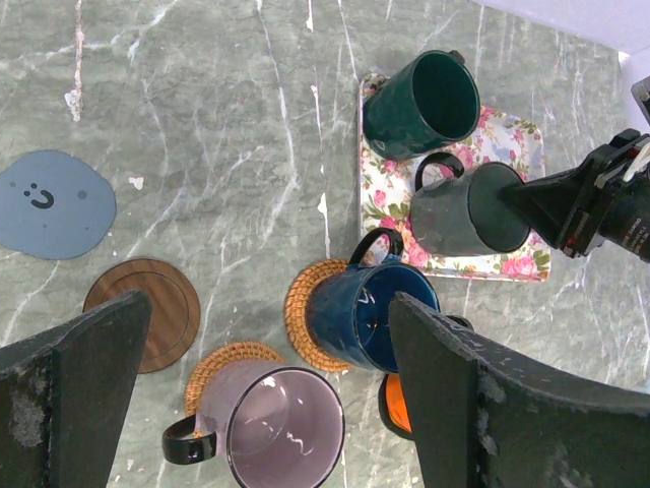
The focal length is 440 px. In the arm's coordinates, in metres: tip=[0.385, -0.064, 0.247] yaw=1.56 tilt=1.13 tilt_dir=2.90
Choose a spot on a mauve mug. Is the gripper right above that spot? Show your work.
Mauve mug: pixel (268, 419)
Going straight down, the gripper lands at: (150, 316)
Error right in the image ≈ 0.103 m
Error up in the image ≈ -0.085 m
Image right, in the arm's axes = (cos(yaw), sin(yaw)) = (cos(1.56), sin(1.56)) = (0.011, 1.000)
Image up, in the arm's axes = (-sin(yaw), cos(yaw)) = (-1.000, 0.011)
Move = error right · image right + error up · image up = 0.103 · (0.011, 1.000) + (-0.085) · (-1.000, 0.011) = (0.086, 0.102) m
New position = tip + move = (0.385, -0.064) + (0.086, 0.102) = (0.471, 0.038) m
Distance to move = √(0.086² + 0.102²) = 0.133 m
Lined up (within 0.02 m)? 0.133 ≥ 0.02, so no
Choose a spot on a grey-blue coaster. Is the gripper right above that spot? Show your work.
Grey-blue coaster: pixel (47, 210)
Going straight down, the gripper lands at: (150, 316)
Error right in the image ≈ -0.082 m
Error up in the image ≈ 0.076 m
Image right, in the arm's axes = (cos(yaw), sin(yaw)) = (cos(1.56), sin(1.56)) = (0.011, 1.000)
Image up, in the arm's axes = (-sin(yaw), cos(yaw)) = (-1.000, 0.011)
Move = error right · image right + error up · image up = -0.082 · (0.011, 1.000) + 0.076 · (-1.000, 0.011) = (-0.077, -0.081) m
New position = tip + move = (0.385, -0.064) + (-0.077, -0.081) = (0.308, -0.145) m
Distance to move = √((-0.077)² + (-0.081)²) = 0.112 m
Lined up (within 0.02 m)? 0.112 ≥ 0.02, so no
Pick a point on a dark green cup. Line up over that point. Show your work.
Dark green cup: pixel (412, 102)
Going straight down, the gripper lands at: (150, 316)
Error right in the image ≈ 0.199 m
Error up in the image ≈ 0.190 m
Image right, in the arm's axes = (cos(yaw), sin(yaw)) = (cos(1.56), sin(1.56)) = (0.011, 1.000)
Image up, in the arm's axes = (-sin(yaw), cos(yaw)) = (-1.000, 0.011)
Move = error right · image right + error up · image up = 0.199 · (0.011, 1.000) + 0.190 · (-1.000, 0.011) = (-0.188, 0.201) m
New position = tip + move = (0.385, -0.064) + (-0.188, 0.201) = (0.197, 0.137) m
Distance to move = √((-0.188)² + 0.201²) = 0.275 m
Lined up before the move (within 0.02 m)? 0.275 ≥ 0.02, so no
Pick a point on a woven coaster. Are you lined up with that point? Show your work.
Woven coaster: pixel (325, 268)
Going straight down, the gripper lands at: (150, 316)
Error right in the image ≈ 0.160 m
Error up in the image ≈ 0.049 m
Image right, in the arm's axes = (cos(yaw), sin(yaw)) = (cos(1.56), sin(1.56)) = (0.011, 1.000)
Image up, in the arm's axes = (-sin(yaw), cos(yaw)) = (-1.000, 0.011)
Move = error right · image right + error up · image up = 0.160 · (0.011, 1.000) + 0.049 · (-1.000, 0.011) = (-0.047, 0.161) m
New position = tip + move = (0.385, -0.064) + (-0.047, 0.161) = (0.338, 0.097) m
Distance to move = √((-0.047)² + 0.161²) = 0.168 m
Lined up (within 0.02 m)? 0.168 ≥ 0.02, so no
